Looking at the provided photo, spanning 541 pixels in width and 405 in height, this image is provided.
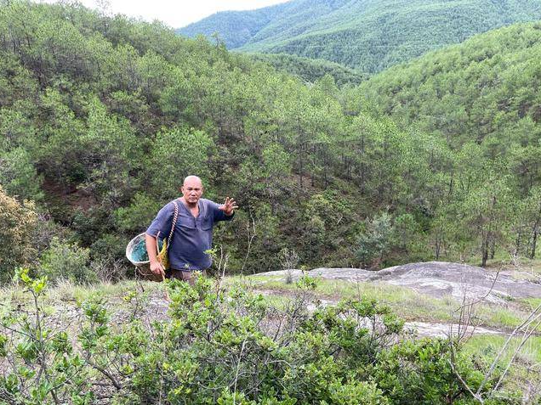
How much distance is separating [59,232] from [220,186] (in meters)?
12.6

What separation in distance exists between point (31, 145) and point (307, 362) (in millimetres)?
27536

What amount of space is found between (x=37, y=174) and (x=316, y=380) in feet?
108

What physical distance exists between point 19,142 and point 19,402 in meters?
27.1

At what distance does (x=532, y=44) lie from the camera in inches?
2847

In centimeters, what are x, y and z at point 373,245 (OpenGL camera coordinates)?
(826, -346, -2713)

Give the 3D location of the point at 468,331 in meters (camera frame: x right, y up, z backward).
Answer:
(2.73, -1.78, -4.69)

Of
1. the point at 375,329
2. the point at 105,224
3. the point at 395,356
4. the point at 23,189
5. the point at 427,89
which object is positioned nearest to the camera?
the point at 395,356

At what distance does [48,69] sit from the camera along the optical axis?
32950 mm

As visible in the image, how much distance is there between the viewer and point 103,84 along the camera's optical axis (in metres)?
31.9

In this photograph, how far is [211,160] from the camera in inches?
1146

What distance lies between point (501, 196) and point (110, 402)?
26.2 metres

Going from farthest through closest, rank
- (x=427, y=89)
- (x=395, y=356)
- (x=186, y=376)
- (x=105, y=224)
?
(x=427, y=89), (x=105, y=224), (x=395, y=356), (x=186, y=376)

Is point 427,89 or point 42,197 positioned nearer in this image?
point 42,197

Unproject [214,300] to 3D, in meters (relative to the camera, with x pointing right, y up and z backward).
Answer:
(-0.36, -0.63, -2.18)

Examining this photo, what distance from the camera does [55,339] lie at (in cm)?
182

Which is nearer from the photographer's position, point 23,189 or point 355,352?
point 355,352

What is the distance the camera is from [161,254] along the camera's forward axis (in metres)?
3.62

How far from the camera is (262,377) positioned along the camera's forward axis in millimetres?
1927

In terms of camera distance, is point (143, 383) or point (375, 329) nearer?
point (143, 383)

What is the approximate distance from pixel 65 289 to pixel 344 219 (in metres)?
28.3

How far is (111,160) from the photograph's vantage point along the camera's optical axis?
24536 mm

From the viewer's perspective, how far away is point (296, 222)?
2999 centimetres
